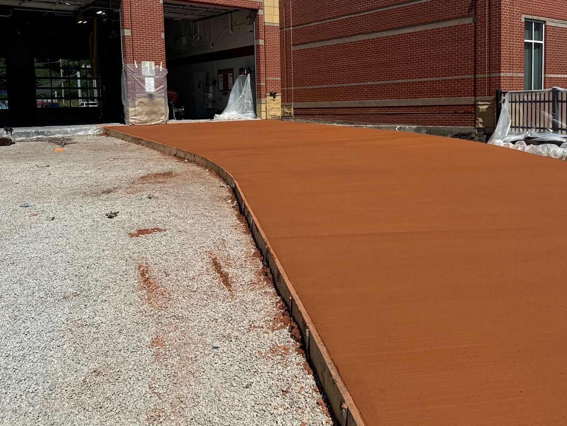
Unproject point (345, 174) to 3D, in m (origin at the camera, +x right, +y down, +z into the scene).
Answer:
(1.06, -0.66, 10.17)

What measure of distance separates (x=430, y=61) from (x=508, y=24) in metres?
2.64

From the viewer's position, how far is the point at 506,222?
682 centimetres

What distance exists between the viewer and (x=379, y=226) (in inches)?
265

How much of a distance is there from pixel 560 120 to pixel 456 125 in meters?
3.98

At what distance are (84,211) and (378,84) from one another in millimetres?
13818

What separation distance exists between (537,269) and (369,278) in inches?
59.1

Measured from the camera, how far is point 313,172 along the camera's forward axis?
10.5m

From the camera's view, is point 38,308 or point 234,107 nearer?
point 38,308

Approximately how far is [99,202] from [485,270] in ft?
19.4

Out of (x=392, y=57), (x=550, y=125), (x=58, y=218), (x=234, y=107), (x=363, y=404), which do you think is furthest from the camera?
(x=234, y=107)

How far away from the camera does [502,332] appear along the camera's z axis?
4.01 metres

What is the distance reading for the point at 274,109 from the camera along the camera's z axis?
81.7ft

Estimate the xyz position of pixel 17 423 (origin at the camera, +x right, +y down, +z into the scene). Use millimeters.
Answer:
(-1560, 1230, 3490)

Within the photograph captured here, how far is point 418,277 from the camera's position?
16.6 ft

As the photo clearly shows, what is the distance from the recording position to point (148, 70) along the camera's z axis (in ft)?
72.0

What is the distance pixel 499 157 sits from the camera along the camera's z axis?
12320 millimetres

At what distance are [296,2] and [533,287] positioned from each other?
807 inches

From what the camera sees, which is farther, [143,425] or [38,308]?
[38,308]

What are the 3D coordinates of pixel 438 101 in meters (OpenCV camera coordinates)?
(4.72, -3.38, 18.08)

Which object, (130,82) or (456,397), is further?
(130,82)

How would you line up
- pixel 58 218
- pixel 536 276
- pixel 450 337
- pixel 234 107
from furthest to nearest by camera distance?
pixel 234 107, pixel 58 218, pixel 536 276, pixel 450 337

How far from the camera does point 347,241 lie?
6195 mm
